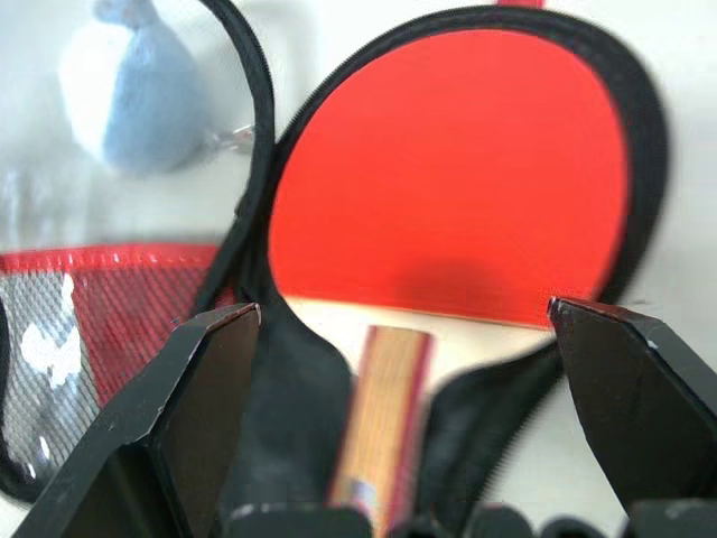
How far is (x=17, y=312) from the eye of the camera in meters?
0.217

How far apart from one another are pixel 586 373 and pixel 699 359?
0.88 inches

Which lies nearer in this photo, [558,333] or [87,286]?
[558,333]

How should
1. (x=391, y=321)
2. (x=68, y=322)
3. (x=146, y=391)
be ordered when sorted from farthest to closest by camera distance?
(x=68, y=322) > (x=391, y=321) > (x=146, y=391)

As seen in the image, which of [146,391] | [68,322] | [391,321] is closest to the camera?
[146,391]

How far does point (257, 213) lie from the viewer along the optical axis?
7.89 inches

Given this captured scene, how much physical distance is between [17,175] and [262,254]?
0.230 meters

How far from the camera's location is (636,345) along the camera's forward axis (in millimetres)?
71

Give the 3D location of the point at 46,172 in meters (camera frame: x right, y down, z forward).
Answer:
(-0.208, -0.066, 0.297)

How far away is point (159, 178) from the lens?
0.252 m

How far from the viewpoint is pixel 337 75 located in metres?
0.207

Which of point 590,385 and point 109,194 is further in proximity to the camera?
point 109,194

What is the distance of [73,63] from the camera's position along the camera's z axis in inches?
7.95

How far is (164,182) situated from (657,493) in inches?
10.02

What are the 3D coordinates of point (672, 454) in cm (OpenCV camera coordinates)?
(4.7, 2.7, 6.5)

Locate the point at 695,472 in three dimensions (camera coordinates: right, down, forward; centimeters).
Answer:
(4.8, 2.8, 6.1)

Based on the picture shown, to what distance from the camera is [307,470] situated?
16.3 cm

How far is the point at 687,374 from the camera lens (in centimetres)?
6.4

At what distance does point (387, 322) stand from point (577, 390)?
3.19 inches

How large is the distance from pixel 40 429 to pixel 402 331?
18.9 centimetres

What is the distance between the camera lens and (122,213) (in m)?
0.257

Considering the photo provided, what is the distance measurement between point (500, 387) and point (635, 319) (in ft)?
0.244

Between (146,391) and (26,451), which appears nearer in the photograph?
(146,391)
